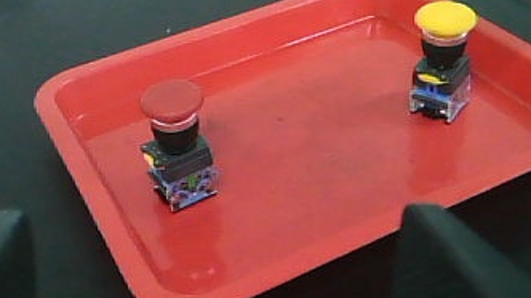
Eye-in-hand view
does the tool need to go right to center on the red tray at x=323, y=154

yes

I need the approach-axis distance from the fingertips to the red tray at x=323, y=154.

36.6 cm from the fingertips.

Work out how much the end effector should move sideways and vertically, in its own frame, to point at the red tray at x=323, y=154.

Go 7.4 cm right and 17.9 cm down.

